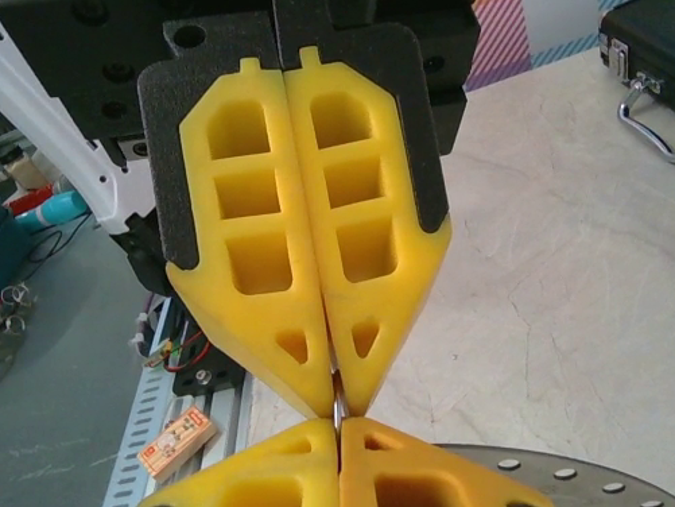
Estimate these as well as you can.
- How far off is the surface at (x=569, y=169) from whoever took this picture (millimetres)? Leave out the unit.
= 500
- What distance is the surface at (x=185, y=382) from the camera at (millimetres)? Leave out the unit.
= 477
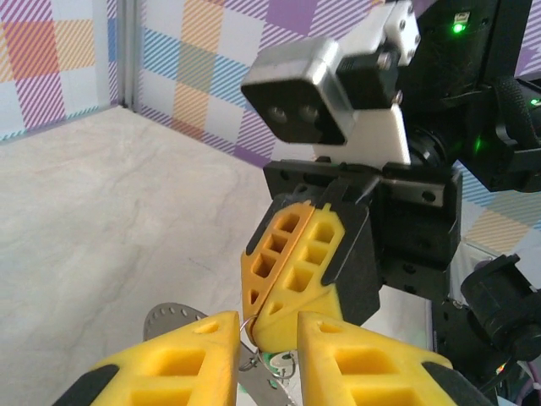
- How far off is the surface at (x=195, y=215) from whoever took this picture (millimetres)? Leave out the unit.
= 520
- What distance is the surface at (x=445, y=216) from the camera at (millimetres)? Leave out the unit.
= 150
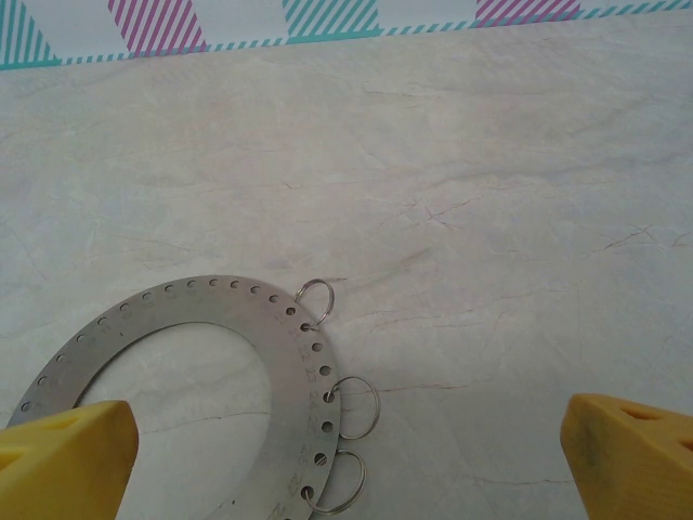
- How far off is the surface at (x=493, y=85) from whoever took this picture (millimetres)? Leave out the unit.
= 295
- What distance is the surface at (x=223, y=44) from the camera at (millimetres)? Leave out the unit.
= 428
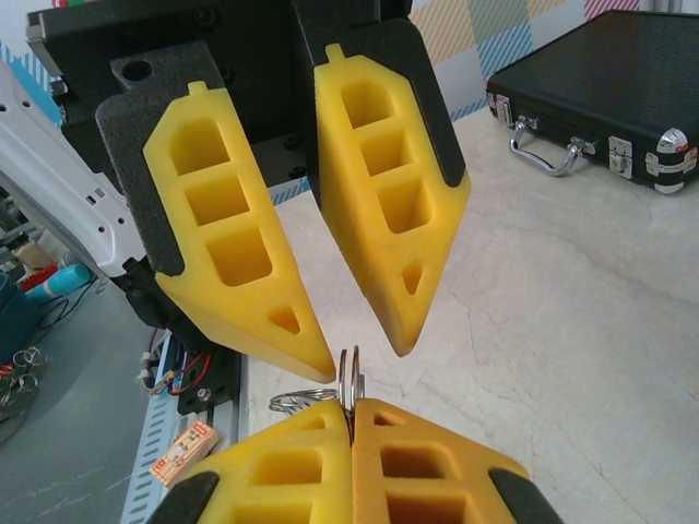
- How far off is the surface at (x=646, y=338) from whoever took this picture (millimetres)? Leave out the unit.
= 315
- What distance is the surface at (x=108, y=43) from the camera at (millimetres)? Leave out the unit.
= 95
